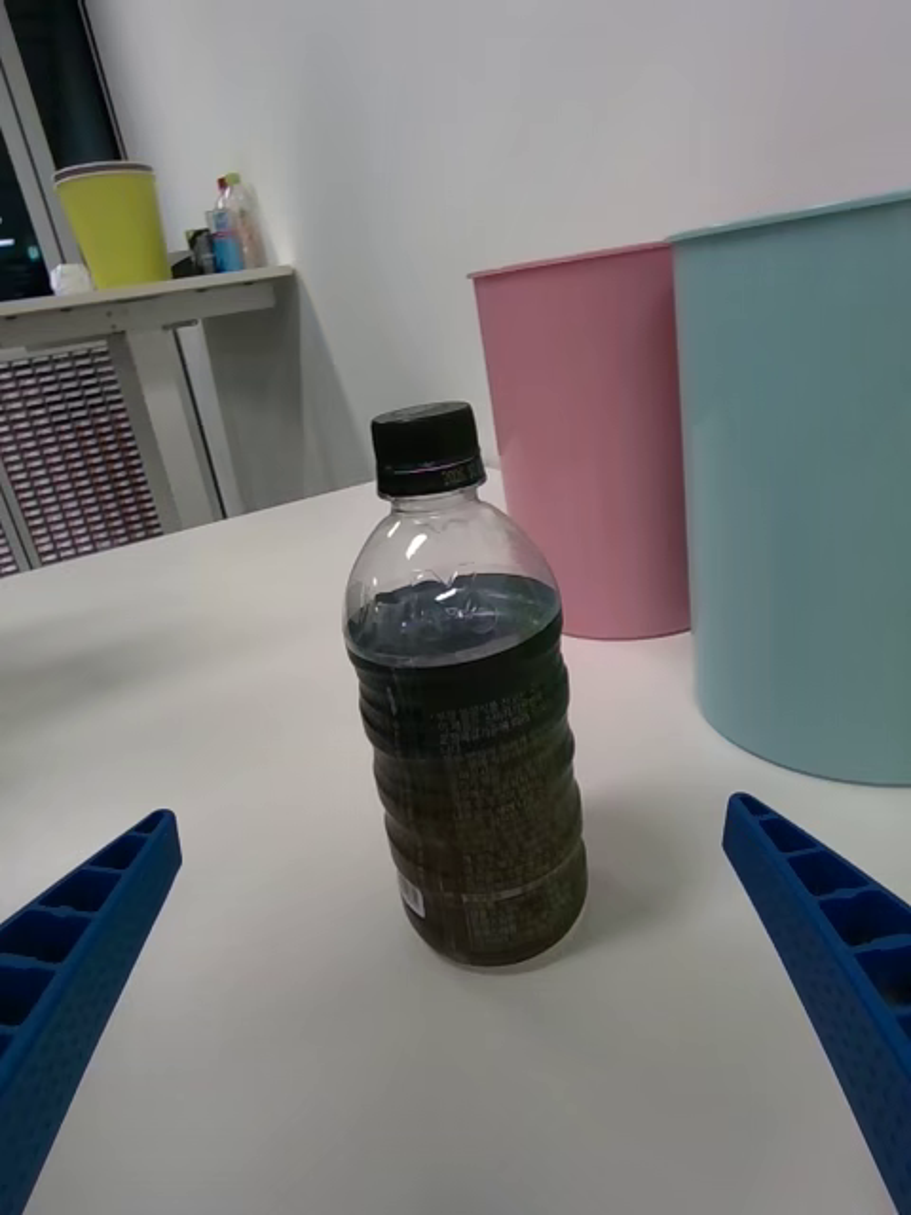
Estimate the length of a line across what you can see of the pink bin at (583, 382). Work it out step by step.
Actual size ~ 21.9 cm
Edges: (570, 259), (630, 637)
Apparent size = sqrt((630 - 570)**2 + (637 - 259)**2) = 383 px
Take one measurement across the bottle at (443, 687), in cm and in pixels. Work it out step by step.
Actual size ~ 6.3 cm
Edges: (361, 699), (564, 670)
Apparent size = sqrt((564 - 361)**2 + (699 - 670)**2) = 205 px
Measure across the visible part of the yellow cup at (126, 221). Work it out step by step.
Actual size ~ 17.7 cm
Edges: (74, 230), (160, 216)
Apparent size = sqrt((160 - 74)**2 + (230 - 216)**2) = 87 px
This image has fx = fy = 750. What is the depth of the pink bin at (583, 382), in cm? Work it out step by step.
Depth = focal length * actual size / apparent size = 750 * 21.9 / 383 = 42.9 cm
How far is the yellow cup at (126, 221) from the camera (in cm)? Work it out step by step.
Depth = focal length * actual size / apparent size = 750 * 17.7 / 87 = 152.6 cm
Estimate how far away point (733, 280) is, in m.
0.262
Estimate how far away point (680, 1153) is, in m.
0.191
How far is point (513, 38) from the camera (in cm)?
69.1
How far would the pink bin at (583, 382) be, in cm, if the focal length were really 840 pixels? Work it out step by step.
Depth = focal length * actual size / apparent size = 840 * 21.9 / 383 = 48.0 cm
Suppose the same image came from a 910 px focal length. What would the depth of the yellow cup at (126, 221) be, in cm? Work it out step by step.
Depth = focal length * actual size / apparent size = 910 * 17.7 / 87 = 185.1 cm
